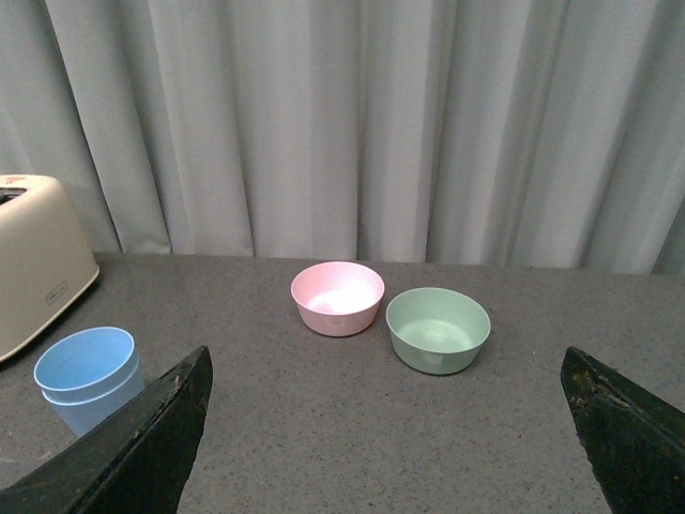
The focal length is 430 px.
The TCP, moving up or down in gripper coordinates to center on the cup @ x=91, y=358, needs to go 8.0 in down.
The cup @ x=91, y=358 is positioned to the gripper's left.
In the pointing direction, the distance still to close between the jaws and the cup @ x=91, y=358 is 8.6 in.
